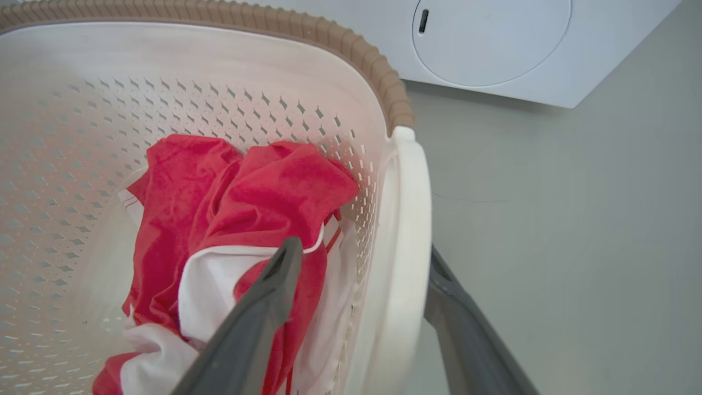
Point to a white washing machine.
Answer:
column 493, row 38
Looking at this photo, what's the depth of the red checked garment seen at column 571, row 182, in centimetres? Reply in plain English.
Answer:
There isn't a red checked garment in this view.
Could you tell me how far apart the spot at pixel column 89, row 262 and the spot at pixel column 581, row 90 really are, in centimetres? Reply in plain English.
Answer:
Roughly 46 cm in a straight line.
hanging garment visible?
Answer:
no
